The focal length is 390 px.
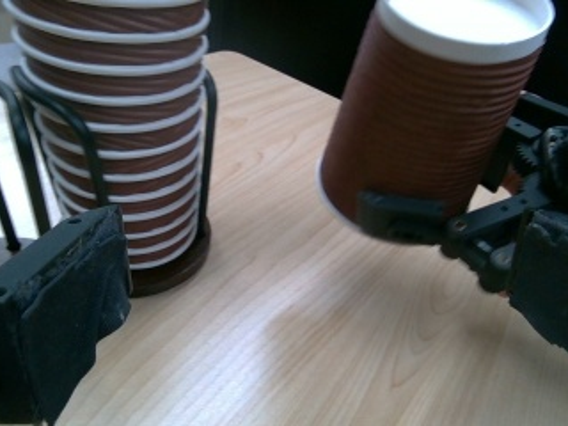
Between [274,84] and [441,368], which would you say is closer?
[441,368]

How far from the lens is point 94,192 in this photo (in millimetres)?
192

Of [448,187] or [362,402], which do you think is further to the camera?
[362,402]

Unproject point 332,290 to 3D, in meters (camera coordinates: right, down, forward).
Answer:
(0.036, 0.057, 0.285)

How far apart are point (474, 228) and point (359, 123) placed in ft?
0.236

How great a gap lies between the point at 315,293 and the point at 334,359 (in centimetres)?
5.1

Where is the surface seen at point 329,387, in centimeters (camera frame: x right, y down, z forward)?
(2.7, 10.3, 22.6)

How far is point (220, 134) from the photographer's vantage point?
1.413ft

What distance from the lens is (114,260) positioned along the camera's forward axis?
0.080 meters

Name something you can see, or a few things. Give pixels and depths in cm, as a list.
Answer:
- cup (435, 114): 16.9 cm

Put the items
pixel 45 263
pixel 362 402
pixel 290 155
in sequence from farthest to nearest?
pixel 290 155, pixel 362 402, pixel 45 263

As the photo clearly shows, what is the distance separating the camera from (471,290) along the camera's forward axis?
0.312 m

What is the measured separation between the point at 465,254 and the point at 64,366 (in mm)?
163

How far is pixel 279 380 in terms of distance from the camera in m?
0.224

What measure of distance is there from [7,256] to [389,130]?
0.241 metres

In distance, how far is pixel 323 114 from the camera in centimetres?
52.4

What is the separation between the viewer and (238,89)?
53.5cm

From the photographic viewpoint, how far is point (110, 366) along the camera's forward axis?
0.694ft
